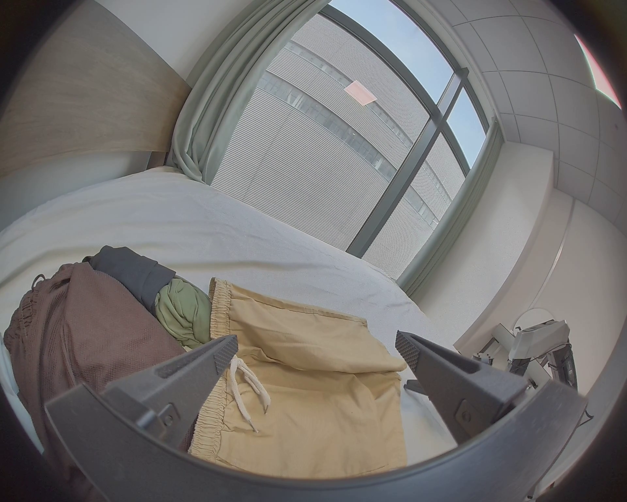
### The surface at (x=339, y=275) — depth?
82.2 centimeters

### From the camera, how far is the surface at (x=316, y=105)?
93.8 centimeters

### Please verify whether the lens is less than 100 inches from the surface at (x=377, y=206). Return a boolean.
true

